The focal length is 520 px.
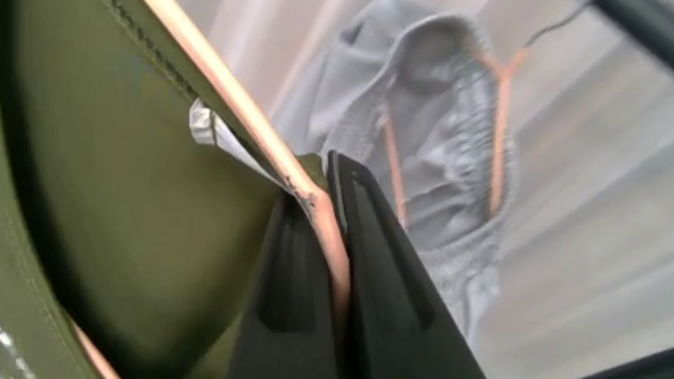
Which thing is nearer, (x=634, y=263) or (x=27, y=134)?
(x=27, y=134)

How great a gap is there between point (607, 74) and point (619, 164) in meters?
0.17

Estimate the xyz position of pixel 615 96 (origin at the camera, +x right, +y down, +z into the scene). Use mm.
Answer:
(450, -152, 883)

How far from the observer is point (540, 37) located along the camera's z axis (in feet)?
2.96

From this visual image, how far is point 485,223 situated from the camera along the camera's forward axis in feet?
1.20

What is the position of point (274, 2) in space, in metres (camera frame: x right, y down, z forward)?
(-0.148, -0.444, 1.202)

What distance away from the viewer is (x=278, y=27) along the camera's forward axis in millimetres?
1233

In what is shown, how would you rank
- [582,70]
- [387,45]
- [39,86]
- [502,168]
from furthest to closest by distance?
1. [582,70]
2. [387,45]
3. [502,168]
4. [39,86]

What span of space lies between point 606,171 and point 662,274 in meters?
0.23

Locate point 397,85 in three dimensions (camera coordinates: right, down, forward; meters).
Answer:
(0.052, -0.092, 0.460)

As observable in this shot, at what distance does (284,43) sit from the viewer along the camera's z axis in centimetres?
124.6

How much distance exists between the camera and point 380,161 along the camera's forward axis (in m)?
0.48

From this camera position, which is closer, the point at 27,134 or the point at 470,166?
the point at 27,134

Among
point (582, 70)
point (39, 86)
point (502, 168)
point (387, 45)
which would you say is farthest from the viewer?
point (582, 70)

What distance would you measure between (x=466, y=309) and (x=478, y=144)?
117 mm

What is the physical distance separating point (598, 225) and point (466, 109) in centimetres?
73.6

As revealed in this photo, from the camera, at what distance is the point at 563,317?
1.17 metres

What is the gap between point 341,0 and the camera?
109.5 cm

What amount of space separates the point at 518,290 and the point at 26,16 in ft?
3.88

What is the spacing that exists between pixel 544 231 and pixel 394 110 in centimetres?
73.0

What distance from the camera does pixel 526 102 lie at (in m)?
0.98

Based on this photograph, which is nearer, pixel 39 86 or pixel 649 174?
pixel 39 86

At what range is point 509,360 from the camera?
132.5 centimetres
